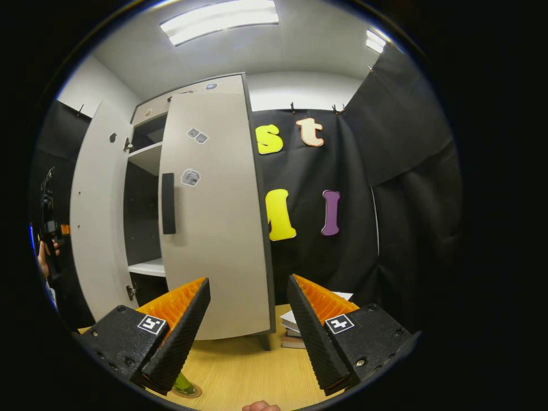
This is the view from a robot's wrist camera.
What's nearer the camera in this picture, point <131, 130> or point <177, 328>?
Point <177, 328>.
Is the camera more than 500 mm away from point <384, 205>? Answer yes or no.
Yes.
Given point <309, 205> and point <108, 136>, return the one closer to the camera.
Point <108, 136>.
